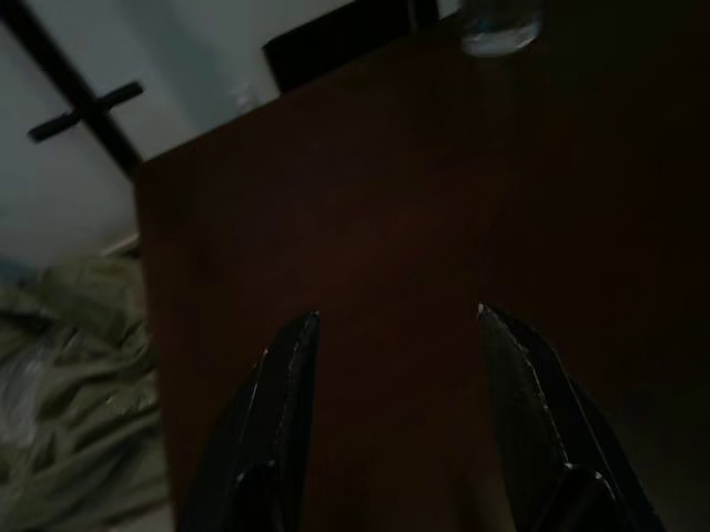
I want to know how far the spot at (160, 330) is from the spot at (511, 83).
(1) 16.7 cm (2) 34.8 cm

(2)

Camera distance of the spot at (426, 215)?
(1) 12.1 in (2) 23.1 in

(1)

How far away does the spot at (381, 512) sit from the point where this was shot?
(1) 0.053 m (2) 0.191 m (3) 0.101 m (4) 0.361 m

(2)

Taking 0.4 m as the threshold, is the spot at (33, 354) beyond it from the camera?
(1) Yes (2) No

(1)

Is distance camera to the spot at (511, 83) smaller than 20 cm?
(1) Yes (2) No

(2)

